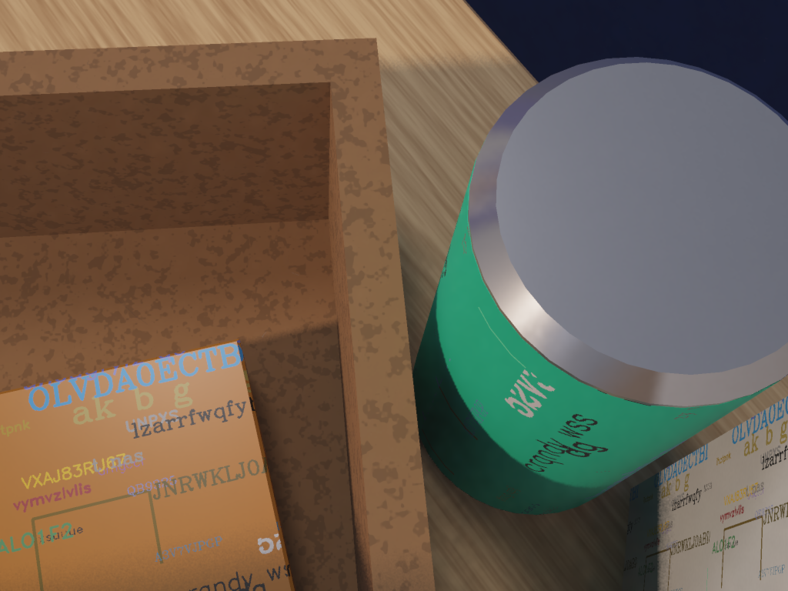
**Question:** From where the camera sits, does the spot at pixel (x=436, y=542) lie nearer than the can located at (x=606, y=282)?
**Answer:** No.

**Question:** From where the camera sits, does the spot at pixel (x=481, y=355) lie nearer than the spot at pixel (x=188, y=33)?
**Answer:** Yes.

**Question:** From where the camera sits, does the spot at pixel (x=676, y=88) lie nearer than the spot at pixel (x=101, y=319)?
**Answer:** Yes.

**Question:** the depth at the spot at pixel (x=286, y=153) in centimetres? Number only.
**Answer:** 24.8

**Question:** how far between the can located at (x=606, y=282) and the spot at pixel (x=101, y=319)
Answer in centimetres. Number only.
**Answer:** 16.5

**Question:** i need the depth for the spot at pixel (x=433, y=388)
Answer in centimetres. Number only.
**Answer:** 22.4

